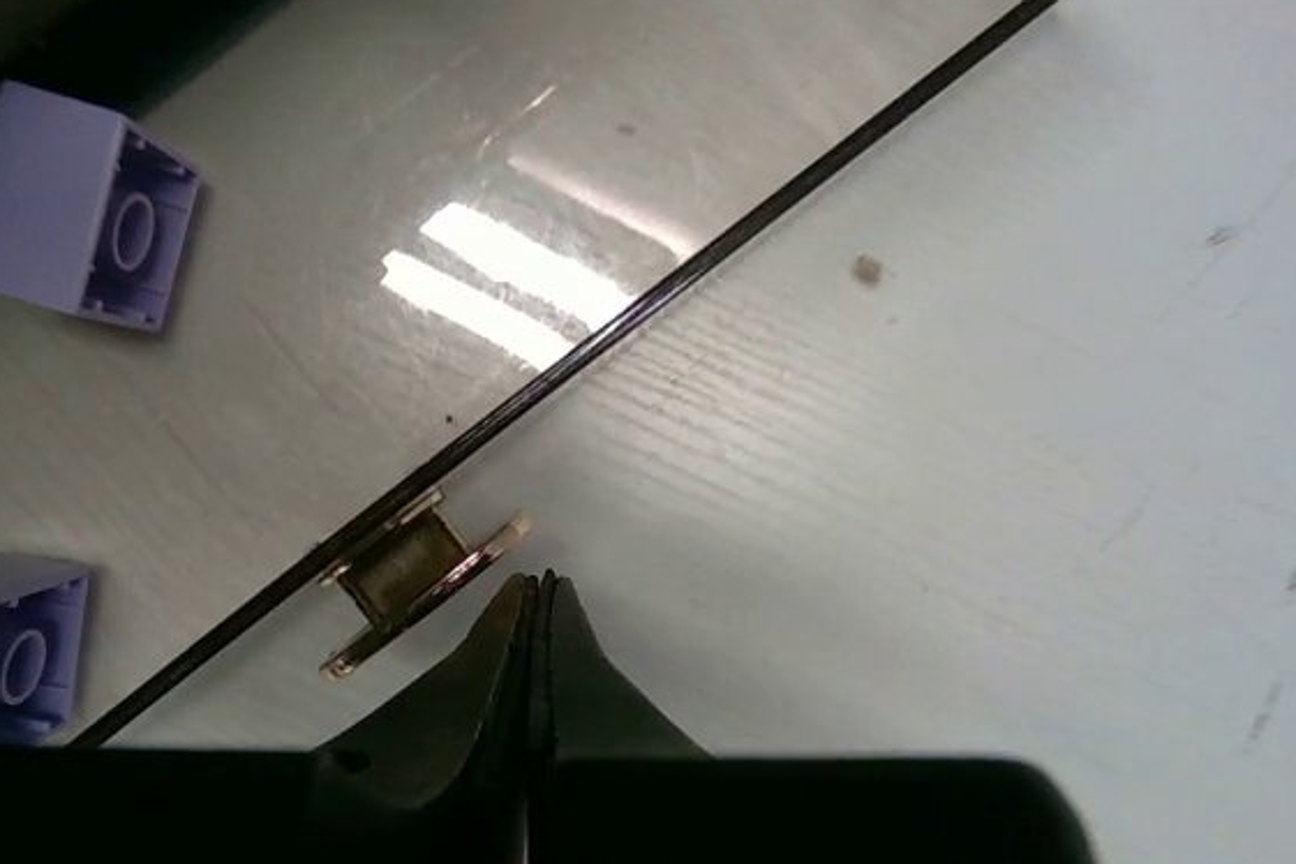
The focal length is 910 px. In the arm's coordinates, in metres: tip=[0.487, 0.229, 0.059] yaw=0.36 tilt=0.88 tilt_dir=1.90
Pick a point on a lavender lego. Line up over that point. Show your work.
Lavender lego: pixel (72, 225)
Spot straight below the gripper: (541, 580)
Error right in the image ~ -0.075 m
Error up in the image ~ 0.060 m
Image right, in the arm's axes = (cos(yaw), sin(yaw)) = (cos(0.36), sin(0.36)) = (0.936, 0.352)
Image up, in the arm's axes = (-sin(yaw), cos(yaw)) = (-0.352, 0.936)
Move = error right * image right + error up * image up = -0.075 * (0.936, 0.352) + 0.060 * (-0.352, 0.936) = (-0.091, 0.030) m
Target = tip + move = (0.487, 0.229) + (-0.091, 0.030) = (0.396, 0.259) m
Length of the move = sqrt((-0.091)**2 + 0.030**2) = 0.096 m
Lined up to begin with (within 0.02 m)? 0.096 >= 0.02, so no
